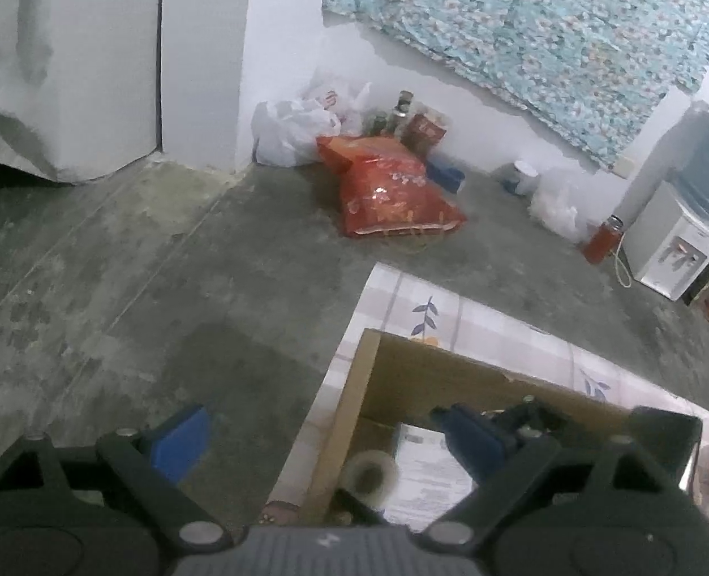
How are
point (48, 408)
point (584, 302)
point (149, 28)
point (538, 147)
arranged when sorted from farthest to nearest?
point (538, 147), point (584, 302), point (149, 28), point (48, 408)

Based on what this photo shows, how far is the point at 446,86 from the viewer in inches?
55.54

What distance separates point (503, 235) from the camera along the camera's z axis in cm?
134.1

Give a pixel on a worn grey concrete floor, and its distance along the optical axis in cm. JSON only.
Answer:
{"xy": [108, 288], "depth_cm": 84.0}

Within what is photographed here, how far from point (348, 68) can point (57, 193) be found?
111.0 centimetres

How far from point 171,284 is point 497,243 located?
97.3cm

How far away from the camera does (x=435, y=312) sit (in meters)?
0.453

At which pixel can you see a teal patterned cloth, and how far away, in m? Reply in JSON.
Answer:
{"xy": [538, 22], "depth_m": 1.133}

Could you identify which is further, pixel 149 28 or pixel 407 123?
pixel 407 123

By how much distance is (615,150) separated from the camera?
133.9cm

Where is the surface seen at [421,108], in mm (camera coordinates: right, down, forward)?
(262, -680, 1494)

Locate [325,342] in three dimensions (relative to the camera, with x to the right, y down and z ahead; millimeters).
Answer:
(-61, 114, 890)

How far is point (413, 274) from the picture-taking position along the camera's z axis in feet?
3.645

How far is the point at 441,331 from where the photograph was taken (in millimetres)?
438

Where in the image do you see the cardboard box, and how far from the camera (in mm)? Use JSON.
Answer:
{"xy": [352, 390], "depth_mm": 243}

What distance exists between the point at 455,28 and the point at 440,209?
26.28 inches

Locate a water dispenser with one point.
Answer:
(686, 220)

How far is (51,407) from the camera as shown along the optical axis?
62.7cm

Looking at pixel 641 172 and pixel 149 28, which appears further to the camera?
pixel 641 172

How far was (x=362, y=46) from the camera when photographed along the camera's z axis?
4.526 ft

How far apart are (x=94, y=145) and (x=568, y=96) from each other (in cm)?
156.4
